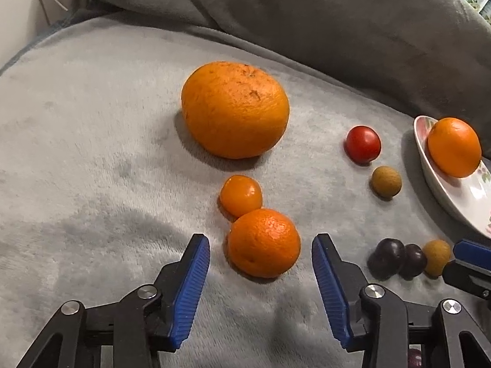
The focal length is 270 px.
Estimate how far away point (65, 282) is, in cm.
9.5
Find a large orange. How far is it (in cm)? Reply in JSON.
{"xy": [235, 110], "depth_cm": 15.1}
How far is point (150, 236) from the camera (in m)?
0.128
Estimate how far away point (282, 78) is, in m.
0.272
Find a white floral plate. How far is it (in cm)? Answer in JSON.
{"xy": [471, 198], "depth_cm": 26.8}
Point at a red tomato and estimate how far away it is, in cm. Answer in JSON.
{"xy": [362, 145], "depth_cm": 21.8}
